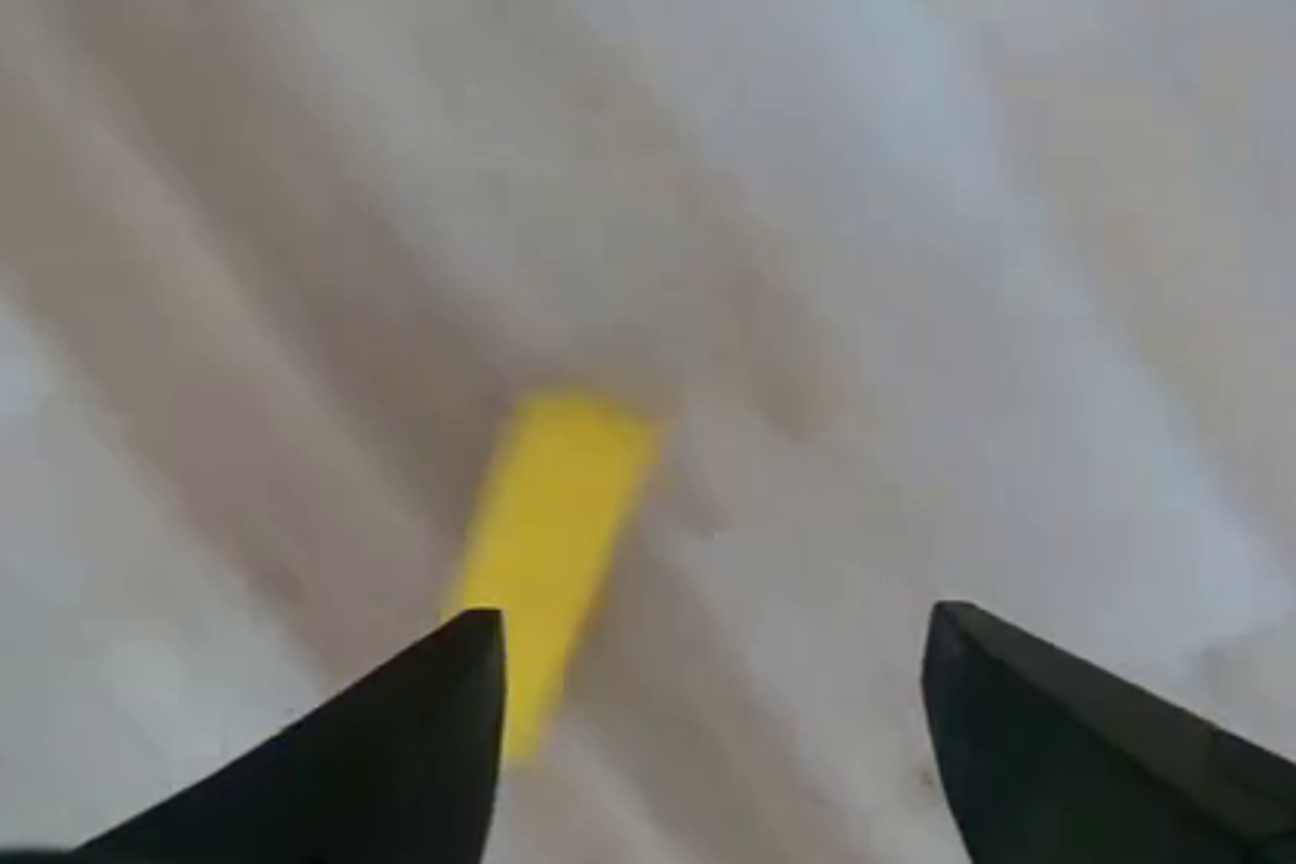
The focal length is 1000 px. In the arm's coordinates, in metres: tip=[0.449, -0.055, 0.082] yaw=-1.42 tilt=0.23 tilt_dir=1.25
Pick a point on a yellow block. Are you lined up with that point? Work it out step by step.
Yellow block: pixel (583, 445)
Where the gripper would land: (774, 472)
Gap right in the picture ≈ -0.032 m
Gap up in the picture ≈ 0.008 m
Picture right, in the arm's axes = (cos(yaw), sin(yaw)) = (cos(-1.42), sin(-1.42)) = (0.150, -0.989)
Picture up, in the arm's axes = (-sin(yaw), cos(yaw)) = (0.989, 0.150)
Move = gap right · picture right + gap up · picture up = -0.032 · (0.150, -0.989) + 0.008 · (0.989, 0.150) = (0.003, 0.033) m
New position = tip + move = (0.449, -0.055) + (0.003, 0.033) = (0.452, -0.022) m
Distance to move = √(0.003² + 0.033²) = 0.033 m
Lined up (within 0.02 m)? 0.033 ≥ 0.02, so no
